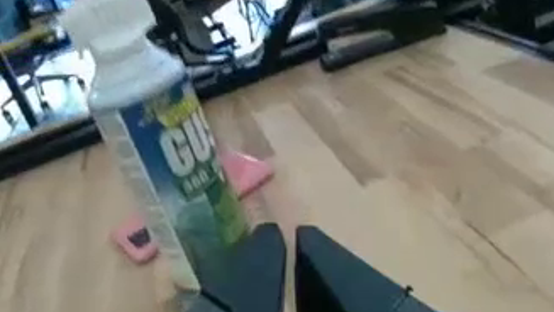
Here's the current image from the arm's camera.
> Tell me the distance from the viewpoint to the spot at pixel (466, 99). (Unit: inches) Leave out the unit.
20.6
> Give me the range from the camera to the spot at pixel (22, 107). (Unit: inches) Leave out the unit.
133.2
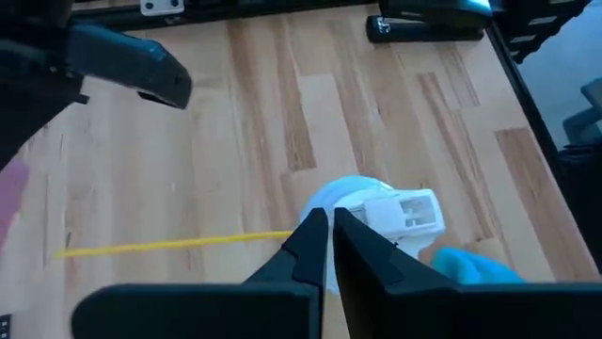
> Tell me the distance from the viewpoint to the spot at pixel (35, 21). (Unit: inches) Leave out the unit.
5.2
> Give me the range from the camera to the spot at pixel (158, 306). (Unit: inches) Leave out the unit.
1.3
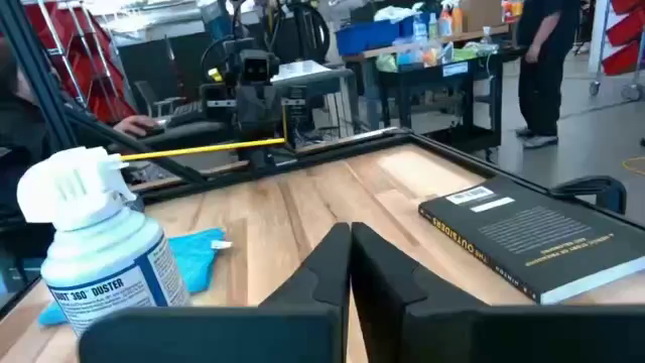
> Tell me the distance from the viewpoint to the spot at pixel (128, 25). (Unit: inches) Leave out the unit.
146.0
> Give me the range from the camera to the spot at pixel (261, 296). (Unit: inches) Leave out the unit.
14.4
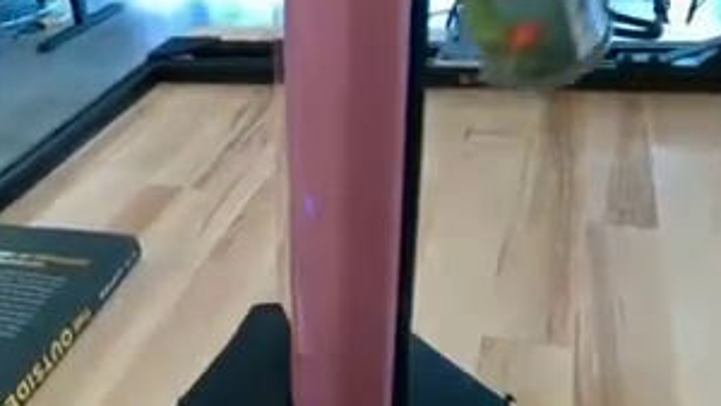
> Tell me the distance from the viewpoint to the spot at pixel (602, 390). (Unit: inches) Leave out the unit.
14.6
> Give me the range from the camera to the spot at pixel (272, 140). (Unit: inches) Leave out the unit.
24.9
